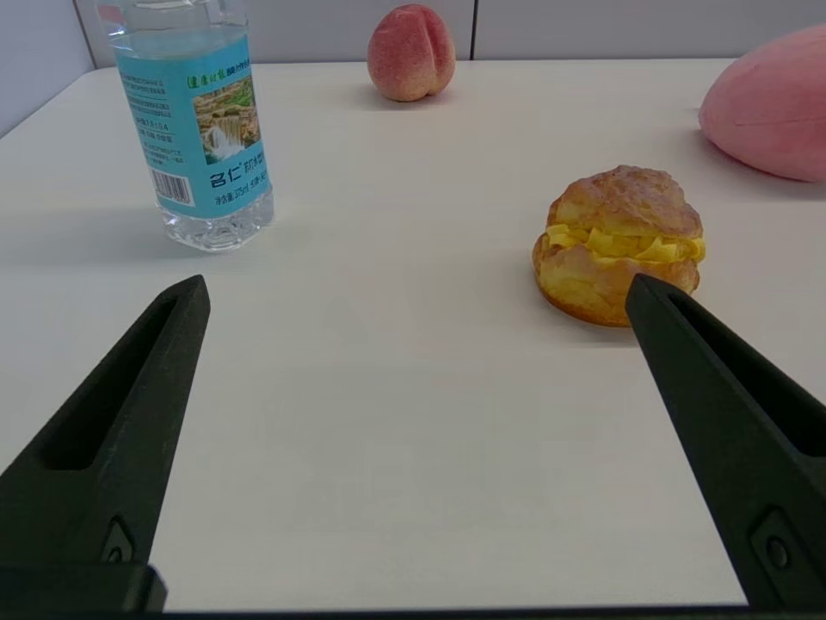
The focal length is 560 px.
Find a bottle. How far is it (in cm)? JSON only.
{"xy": [196, 130], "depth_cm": 27.4}
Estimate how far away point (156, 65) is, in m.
0.252
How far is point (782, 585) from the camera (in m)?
0.075
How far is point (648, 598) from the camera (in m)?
0.170
